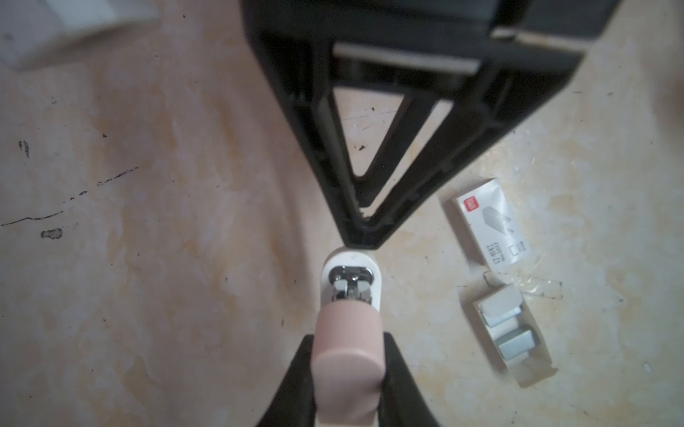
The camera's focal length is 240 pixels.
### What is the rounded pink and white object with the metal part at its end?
It looks like a small stapler.

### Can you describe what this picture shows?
A black gripper is seen from above over a pale, stained surface, with a small stapler between its fingers and a printed box and an open tray off to the right.

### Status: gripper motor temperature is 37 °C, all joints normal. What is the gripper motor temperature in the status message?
The gripper motor temperature is 37 °C.

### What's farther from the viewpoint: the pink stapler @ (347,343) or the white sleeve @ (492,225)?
the white sleeve

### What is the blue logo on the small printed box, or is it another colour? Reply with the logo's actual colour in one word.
Red

